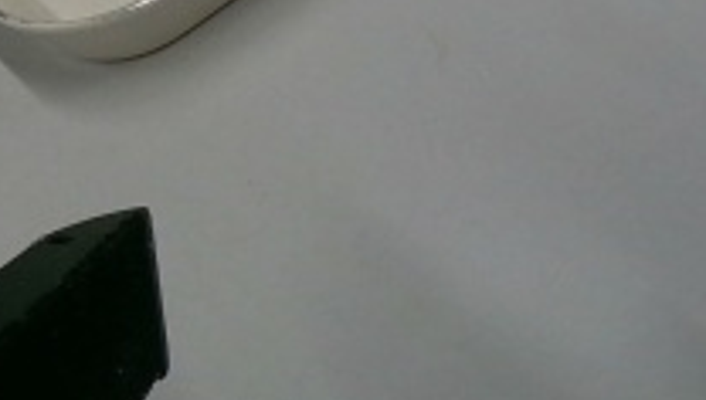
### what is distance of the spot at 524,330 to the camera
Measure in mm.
Around 126 millimetres

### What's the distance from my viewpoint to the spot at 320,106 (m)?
Around 0.163 metres

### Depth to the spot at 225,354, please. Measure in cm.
Around 13.6 centimetres

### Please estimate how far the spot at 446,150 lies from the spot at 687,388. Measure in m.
Around 0.064 metres

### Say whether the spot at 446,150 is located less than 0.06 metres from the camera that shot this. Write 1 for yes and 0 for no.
0

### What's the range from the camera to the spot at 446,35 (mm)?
Around 167 millimetres

